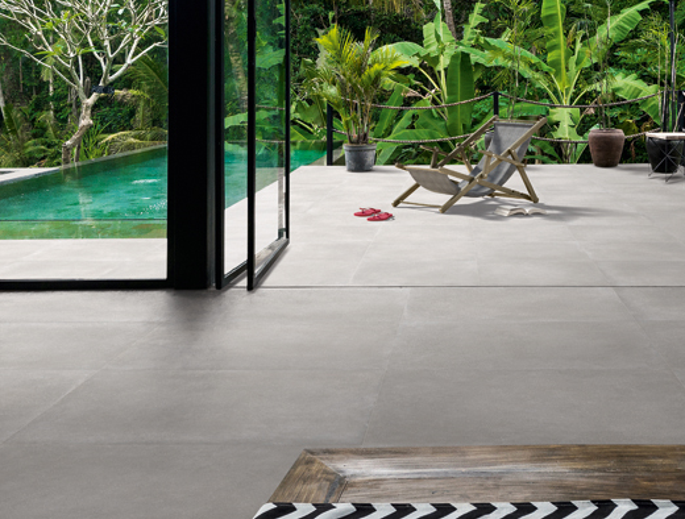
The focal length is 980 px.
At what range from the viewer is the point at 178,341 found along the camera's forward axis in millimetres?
3876

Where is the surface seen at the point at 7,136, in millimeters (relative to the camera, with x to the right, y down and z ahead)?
(-1618, -607, 4855)

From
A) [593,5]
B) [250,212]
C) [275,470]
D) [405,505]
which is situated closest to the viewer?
[405,505]

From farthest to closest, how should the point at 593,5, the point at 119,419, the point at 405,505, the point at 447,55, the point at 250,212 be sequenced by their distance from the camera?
the point at 593,5, the point at 447,55, the point at 250,212, the point at 119,419, the point at 405,505

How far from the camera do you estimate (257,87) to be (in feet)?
16.8

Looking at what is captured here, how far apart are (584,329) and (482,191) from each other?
3.82 m

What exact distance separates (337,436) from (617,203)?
544cm

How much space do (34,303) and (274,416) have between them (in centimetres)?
208

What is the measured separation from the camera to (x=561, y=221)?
6798mm

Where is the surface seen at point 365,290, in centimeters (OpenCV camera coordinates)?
(12, 14, 473)

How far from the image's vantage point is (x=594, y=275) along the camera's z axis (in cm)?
496

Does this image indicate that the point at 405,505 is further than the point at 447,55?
No

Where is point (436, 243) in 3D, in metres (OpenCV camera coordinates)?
(0.59, -0.11, 6.07)

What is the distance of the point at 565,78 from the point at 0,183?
716 cm

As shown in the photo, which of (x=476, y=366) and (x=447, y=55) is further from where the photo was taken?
(x=447, y=55)

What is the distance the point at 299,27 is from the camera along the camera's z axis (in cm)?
1443

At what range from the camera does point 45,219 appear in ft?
16.8

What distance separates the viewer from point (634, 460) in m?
1.67

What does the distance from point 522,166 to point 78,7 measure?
3883mm

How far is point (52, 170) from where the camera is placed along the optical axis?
499 cm

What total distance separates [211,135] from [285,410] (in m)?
2.13

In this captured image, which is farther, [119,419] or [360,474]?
[119,419]

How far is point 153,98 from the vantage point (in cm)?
491
